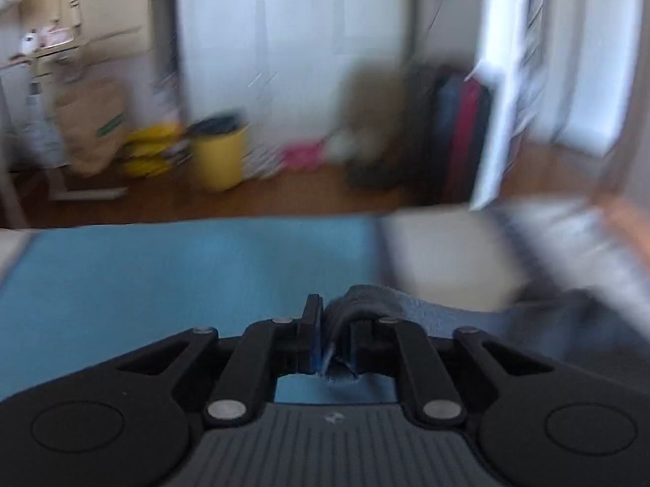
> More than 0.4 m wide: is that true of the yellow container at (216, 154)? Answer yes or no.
No.
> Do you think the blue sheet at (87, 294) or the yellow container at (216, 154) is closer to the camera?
The blue sheet.
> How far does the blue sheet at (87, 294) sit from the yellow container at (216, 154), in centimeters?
About 104.3 cm.
